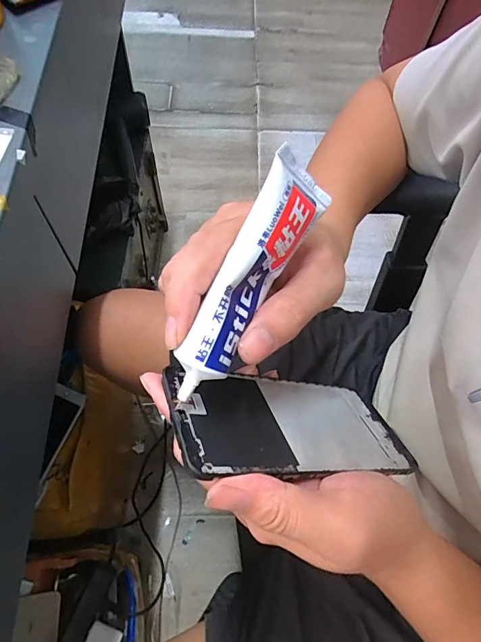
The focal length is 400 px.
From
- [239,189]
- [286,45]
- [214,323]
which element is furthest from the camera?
[286,45]

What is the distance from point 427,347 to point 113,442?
0.737 meters

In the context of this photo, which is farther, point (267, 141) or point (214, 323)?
point (267, 141)

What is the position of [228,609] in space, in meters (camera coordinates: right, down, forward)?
(-0.012, 0.273, 0.383)

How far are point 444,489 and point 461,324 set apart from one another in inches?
5.40

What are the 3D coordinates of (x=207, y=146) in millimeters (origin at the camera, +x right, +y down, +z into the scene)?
(-108, -575, 1336)

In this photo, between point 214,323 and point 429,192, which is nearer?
point 214,323

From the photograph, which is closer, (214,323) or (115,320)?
(214,323)

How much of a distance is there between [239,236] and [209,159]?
1.212 m

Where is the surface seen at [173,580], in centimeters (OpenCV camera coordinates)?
(-13.1, 51.3, 79.9)

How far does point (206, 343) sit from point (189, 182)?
46.12 inches

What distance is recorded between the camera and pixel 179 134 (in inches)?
54.13

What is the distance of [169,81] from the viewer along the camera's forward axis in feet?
4.935

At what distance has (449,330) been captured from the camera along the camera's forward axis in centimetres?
32.9

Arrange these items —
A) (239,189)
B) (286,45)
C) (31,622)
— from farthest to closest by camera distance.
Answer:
(286,45) → (239,189) → (31,622)

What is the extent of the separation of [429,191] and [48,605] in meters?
0.762

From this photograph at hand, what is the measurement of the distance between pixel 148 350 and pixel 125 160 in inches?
22.39

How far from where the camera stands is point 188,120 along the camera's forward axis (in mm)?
1405

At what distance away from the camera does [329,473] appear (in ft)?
0.710

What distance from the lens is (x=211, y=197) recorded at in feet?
4.030

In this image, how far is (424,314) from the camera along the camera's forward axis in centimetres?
37.8

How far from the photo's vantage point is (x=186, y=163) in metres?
1.307

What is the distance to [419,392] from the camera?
0.366 m
